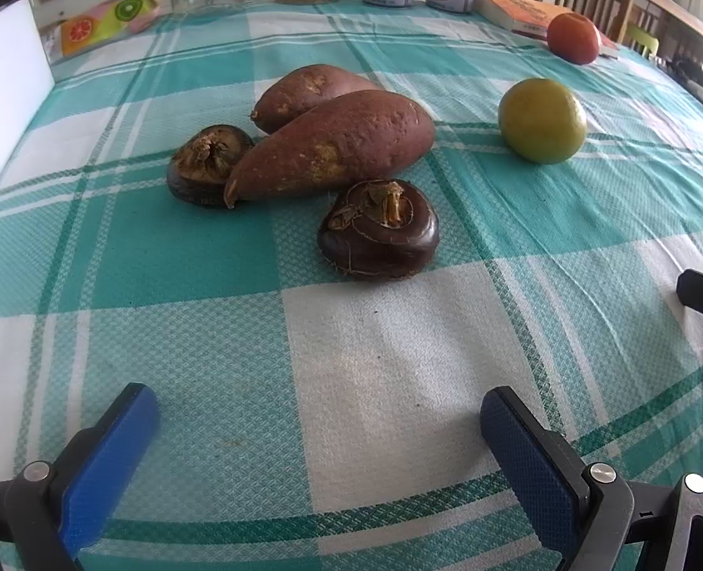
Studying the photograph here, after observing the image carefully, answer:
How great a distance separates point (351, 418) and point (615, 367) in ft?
0.34

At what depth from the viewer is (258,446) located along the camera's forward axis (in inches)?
4.05

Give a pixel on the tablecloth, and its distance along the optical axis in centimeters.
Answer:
(385, 366), 11.9 centimeters

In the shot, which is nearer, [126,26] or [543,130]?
[543,130]

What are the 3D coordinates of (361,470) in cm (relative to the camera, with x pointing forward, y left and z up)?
(10.0, -0.4, -5.2)

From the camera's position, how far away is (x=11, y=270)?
12.8 centimetres

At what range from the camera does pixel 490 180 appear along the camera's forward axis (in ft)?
0.59

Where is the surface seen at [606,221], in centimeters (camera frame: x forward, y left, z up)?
(17.4, -13.7, 3.3)

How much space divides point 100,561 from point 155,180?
165 mm

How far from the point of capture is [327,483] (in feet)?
0.32

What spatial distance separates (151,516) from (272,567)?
3.8 cm

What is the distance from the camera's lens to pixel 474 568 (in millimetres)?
83

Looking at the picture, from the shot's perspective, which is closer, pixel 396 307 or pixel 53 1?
pixel 396 307

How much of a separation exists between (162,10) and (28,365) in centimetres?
42.2

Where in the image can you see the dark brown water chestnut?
(206, 165)

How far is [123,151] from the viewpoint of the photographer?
0.592ft

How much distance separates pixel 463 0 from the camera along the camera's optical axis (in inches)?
14.85

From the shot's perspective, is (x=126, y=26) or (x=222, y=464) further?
(x=126, y=26)

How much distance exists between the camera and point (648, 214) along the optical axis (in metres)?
0.18
